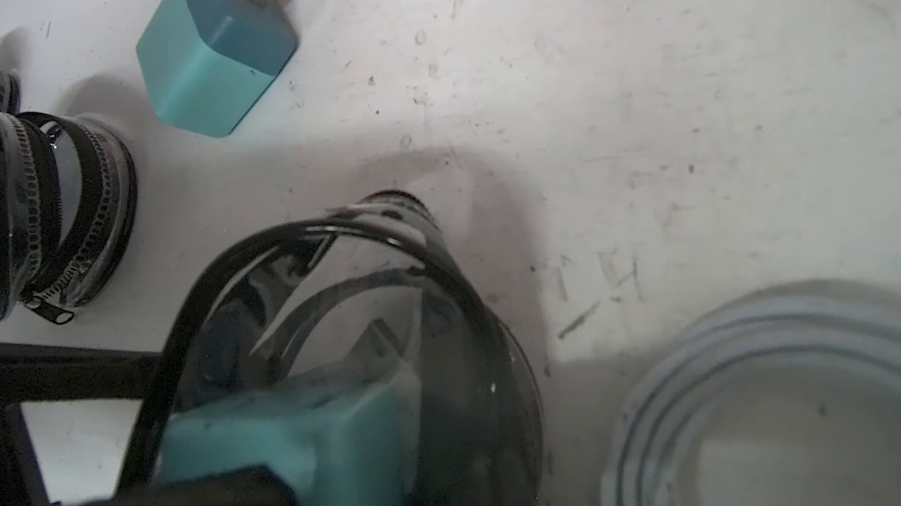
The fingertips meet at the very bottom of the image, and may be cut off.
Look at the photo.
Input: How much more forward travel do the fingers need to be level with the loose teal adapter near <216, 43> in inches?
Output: 3.6 inches.
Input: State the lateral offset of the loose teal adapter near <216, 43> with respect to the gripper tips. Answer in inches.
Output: Left: 3.4 inches.
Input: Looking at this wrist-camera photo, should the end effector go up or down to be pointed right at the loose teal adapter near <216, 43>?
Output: Up.
